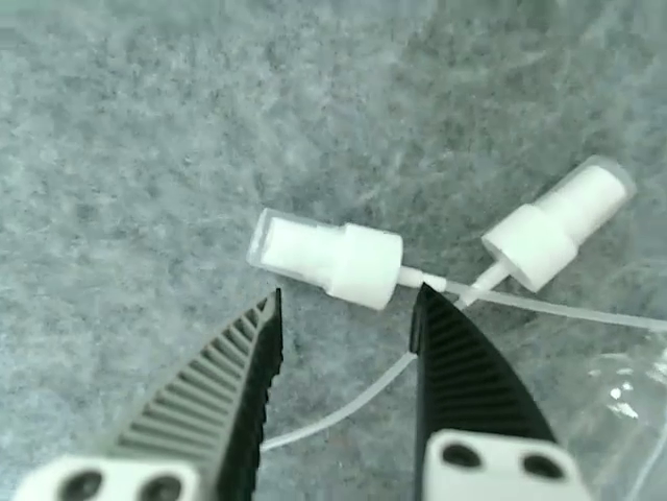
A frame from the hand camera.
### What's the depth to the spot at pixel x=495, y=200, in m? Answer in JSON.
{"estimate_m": 0.144}

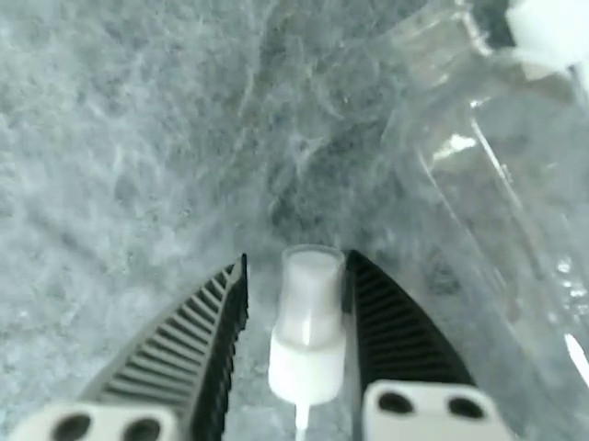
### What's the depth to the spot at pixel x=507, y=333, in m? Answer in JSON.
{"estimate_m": 0.128}

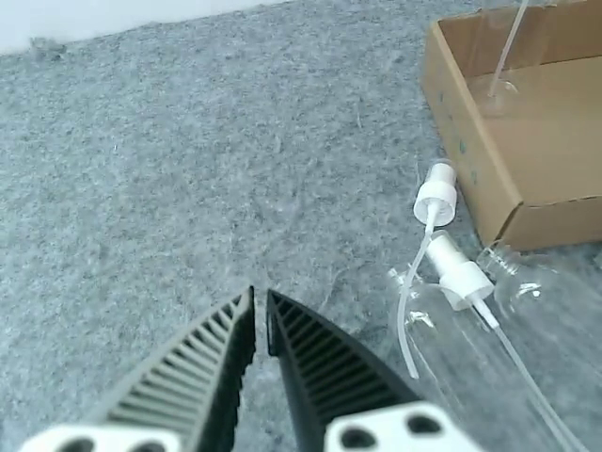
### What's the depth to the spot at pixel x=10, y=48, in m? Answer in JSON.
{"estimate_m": 0.420}

